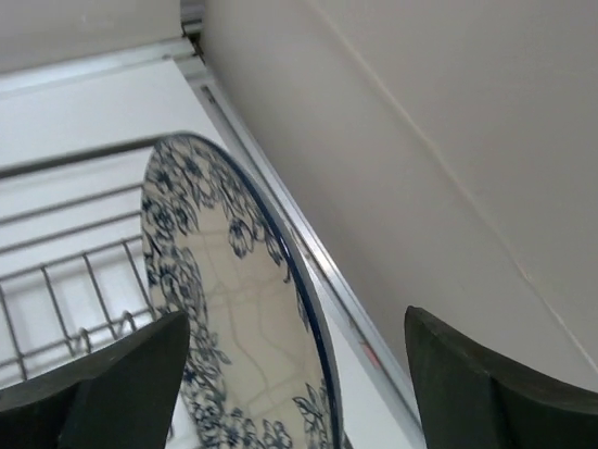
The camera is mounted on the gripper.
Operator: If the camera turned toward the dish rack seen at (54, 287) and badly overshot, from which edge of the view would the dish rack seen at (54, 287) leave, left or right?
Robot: Right.
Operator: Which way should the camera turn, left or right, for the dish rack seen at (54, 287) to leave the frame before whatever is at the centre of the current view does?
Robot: Right.
